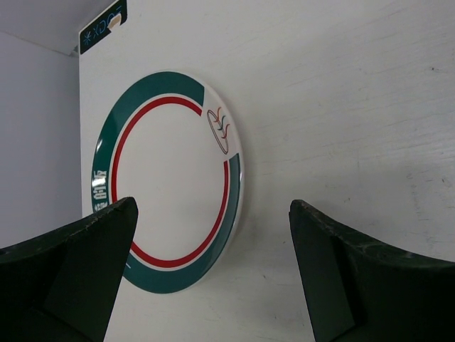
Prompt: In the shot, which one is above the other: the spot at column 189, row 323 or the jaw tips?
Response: the jaw tips

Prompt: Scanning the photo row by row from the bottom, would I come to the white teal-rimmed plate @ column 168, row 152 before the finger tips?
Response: no

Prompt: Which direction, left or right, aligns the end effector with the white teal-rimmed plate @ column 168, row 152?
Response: left

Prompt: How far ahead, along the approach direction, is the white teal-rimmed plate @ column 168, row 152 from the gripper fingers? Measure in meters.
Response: about 0.107 m

